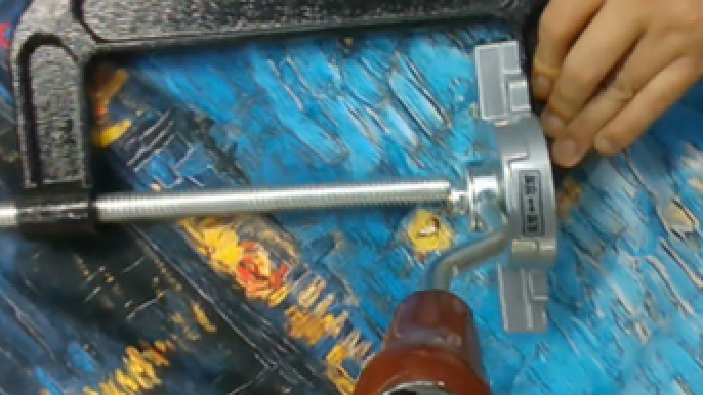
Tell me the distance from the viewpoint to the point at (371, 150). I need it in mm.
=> Approx. 486 millimeters.
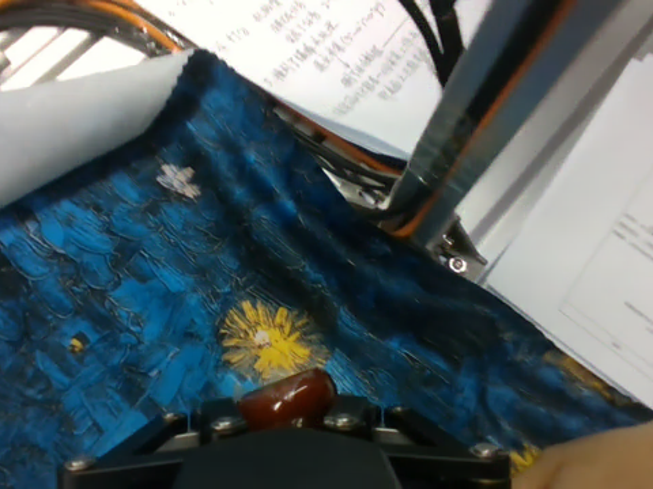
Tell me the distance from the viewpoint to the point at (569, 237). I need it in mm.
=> Approx. 386 millimeters.
